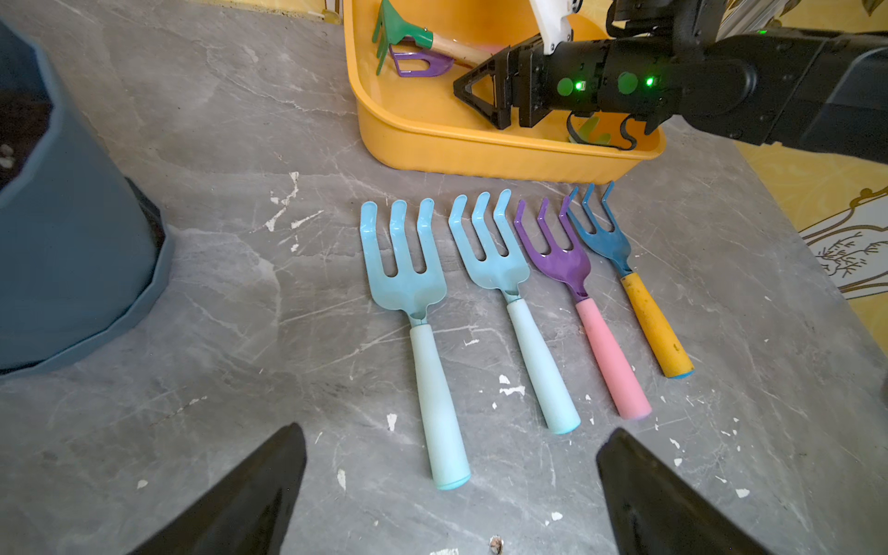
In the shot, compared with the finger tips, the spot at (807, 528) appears lower.
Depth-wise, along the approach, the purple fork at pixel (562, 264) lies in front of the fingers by 22.5 centimetres.
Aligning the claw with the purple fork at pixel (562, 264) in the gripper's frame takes 12.0 centimetres to the right and 5.3 centimetres down.
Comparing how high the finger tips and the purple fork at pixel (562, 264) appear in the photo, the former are lower.
